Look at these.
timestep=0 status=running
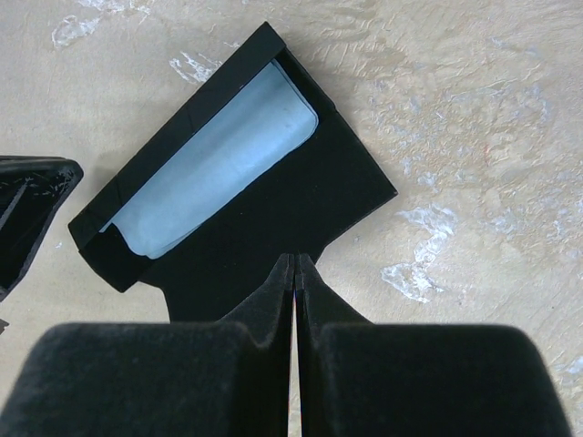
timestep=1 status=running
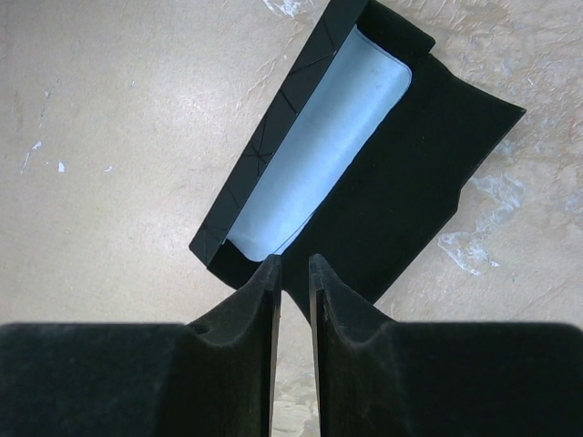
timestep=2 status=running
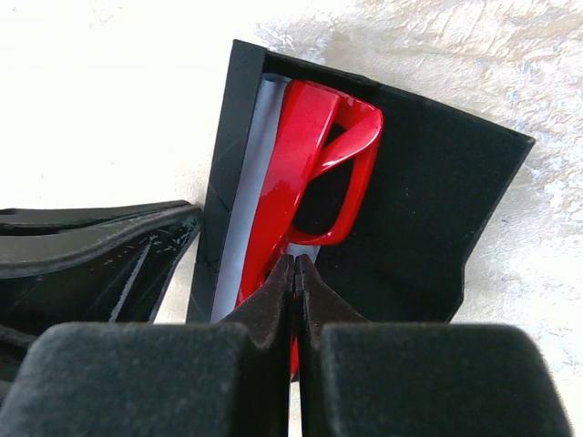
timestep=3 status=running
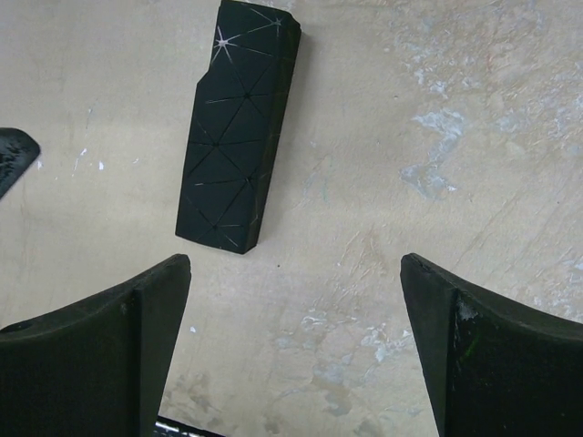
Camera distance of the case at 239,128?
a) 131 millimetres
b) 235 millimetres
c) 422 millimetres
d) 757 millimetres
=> b)
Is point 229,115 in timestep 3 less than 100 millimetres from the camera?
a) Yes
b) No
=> b)
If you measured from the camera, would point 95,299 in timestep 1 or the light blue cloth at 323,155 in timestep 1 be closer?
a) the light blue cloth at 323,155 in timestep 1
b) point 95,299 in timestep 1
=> a)
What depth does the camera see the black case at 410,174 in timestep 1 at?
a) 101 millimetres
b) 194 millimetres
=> b)
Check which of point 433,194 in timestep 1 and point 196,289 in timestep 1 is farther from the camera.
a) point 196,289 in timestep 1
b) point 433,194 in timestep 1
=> a)
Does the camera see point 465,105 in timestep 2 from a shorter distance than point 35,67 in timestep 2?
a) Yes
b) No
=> a)
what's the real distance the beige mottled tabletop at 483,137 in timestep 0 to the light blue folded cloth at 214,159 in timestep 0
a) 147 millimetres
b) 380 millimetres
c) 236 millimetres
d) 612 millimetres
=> a)
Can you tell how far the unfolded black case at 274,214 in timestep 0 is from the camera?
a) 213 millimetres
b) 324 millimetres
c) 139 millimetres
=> a)
